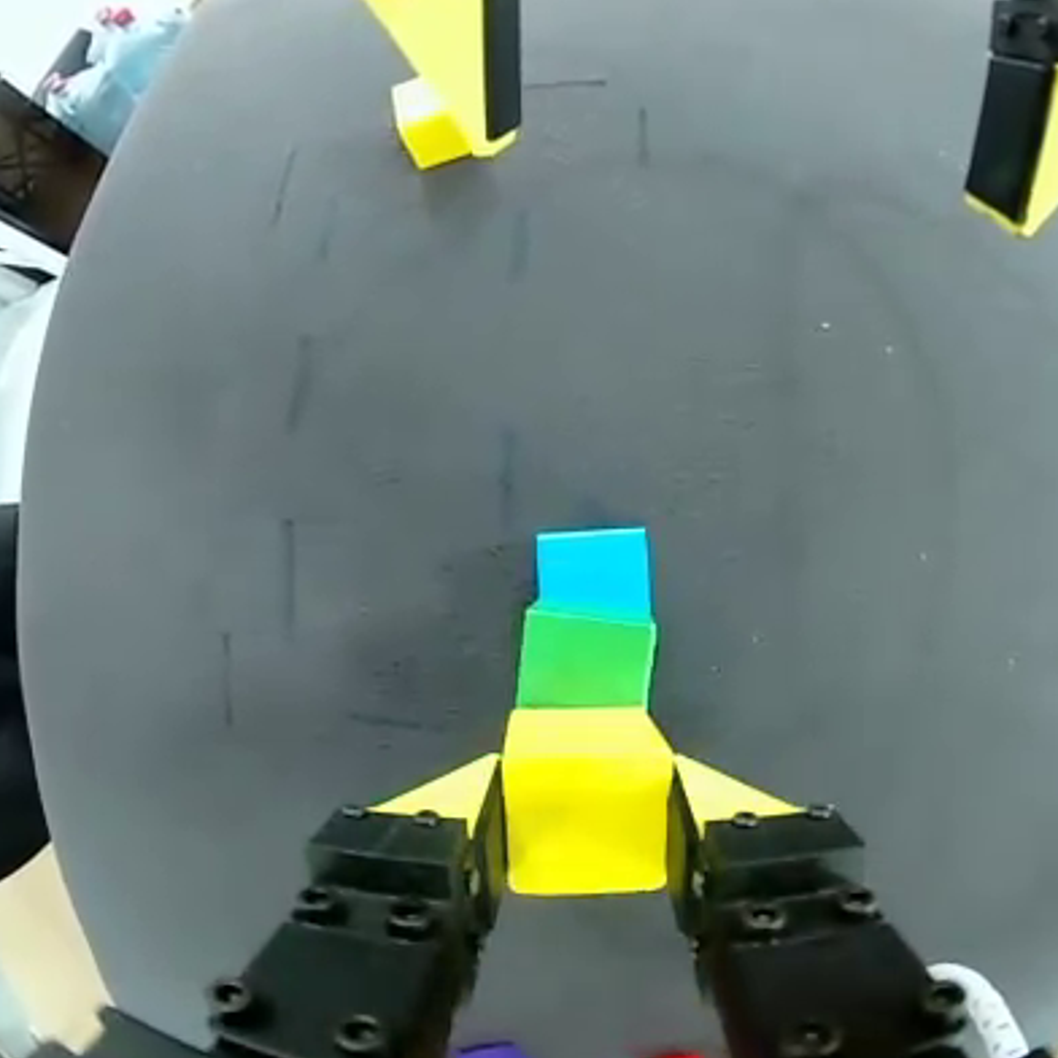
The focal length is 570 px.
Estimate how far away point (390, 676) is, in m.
0.188
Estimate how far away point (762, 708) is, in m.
0.181
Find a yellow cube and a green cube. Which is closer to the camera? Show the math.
Yellow cube: at (587, 767), depth ≈ 10.0 cm
Green cube: at (578, 659), depth ≈ 12.7 cm
Depths: 10.0 < 12.7
Closer: yellow cube
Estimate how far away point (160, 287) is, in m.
0.200
